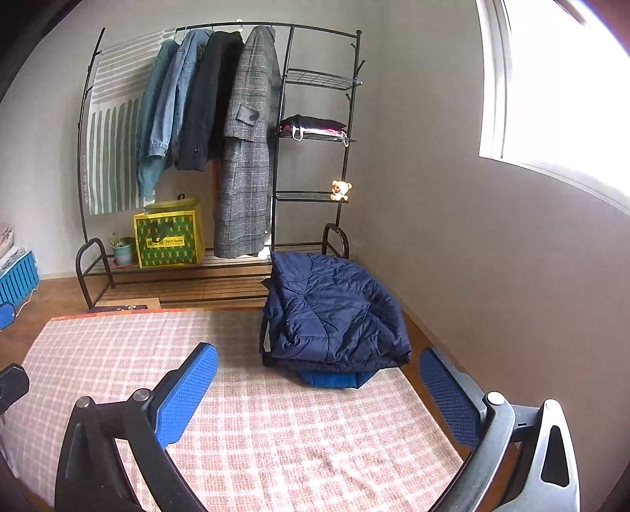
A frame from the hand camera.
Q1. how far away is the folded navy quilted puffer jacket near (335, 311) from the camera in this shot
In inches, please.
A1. 18.0 in

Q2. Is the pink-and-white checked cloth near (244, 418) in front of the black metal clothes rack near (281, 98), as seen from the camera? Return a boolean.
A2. true

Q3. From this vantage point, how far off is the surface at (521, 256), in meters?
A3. 0.581 m

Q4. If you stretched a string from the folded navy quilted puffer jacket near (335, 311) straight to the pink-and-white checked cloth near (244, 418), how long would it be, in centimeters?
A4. 26.4 cm

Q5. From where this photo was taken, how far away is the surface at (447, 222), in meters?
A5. 0.899 m

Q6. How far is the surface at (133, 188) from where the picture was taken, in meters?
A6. 0.811 m

